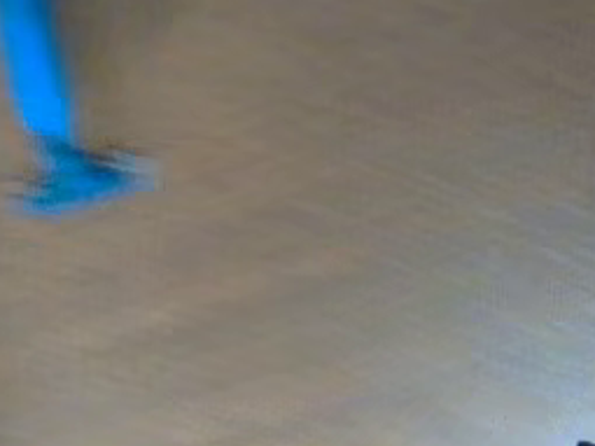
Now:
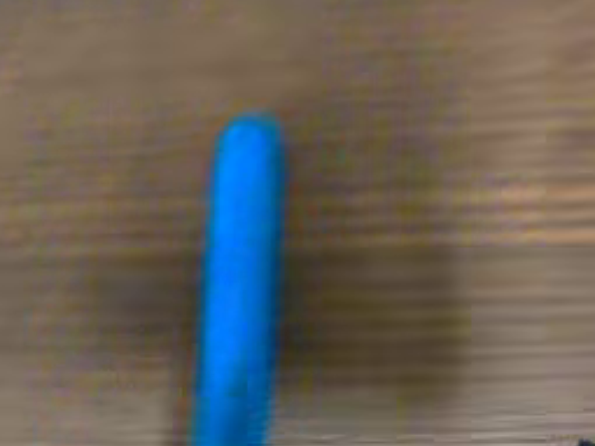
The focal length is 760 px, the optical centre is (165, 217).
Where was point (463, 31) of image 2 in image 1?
out of view
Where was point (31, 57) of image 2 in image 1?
out of view
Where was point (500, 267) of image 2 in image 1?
out of view
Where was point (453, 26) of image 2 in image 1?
out of view
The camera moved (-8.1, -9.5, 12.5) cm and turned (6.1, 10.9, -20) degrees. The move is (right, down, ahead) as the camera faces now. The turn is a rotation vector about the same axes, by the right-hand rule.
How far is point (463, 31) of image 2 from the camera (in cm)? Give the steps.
In image 1: out of view, so can't triangulate
Depth by eye ≈ 13.1 cm
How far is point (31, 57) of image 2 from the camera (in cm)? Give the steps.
In image 1: out of view, so can't triangulate
Depth by eye ≈ 13.6 cm
